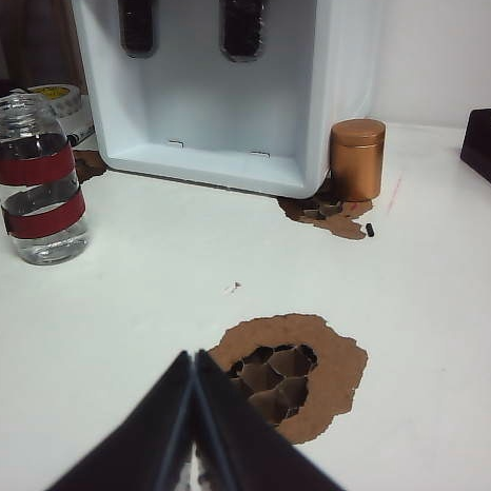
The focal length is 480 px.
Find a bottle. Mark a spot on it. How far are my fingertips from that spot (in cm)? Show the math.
Where the fingertips would meet: at (139, 423), depth ≈ 9.6 cm
Bottle: at (28, 154), depth ≈ 34.9 cm
Ahead = object depth − fingertip depth = 34.9 − 9.6 = 25.3 cm
Right of the fingertips ≈ -10.4 cm
Down from the fingertips ≈ -9.7 cm
Distance = √(ahead² + right² + down²) = √(25.3² + (-10.4)² + (-9.7)²) = 29.0 cm
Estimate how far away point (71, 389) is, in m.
0.291
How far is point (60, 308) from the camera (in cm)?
35.5
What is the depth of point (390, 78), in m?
0.583
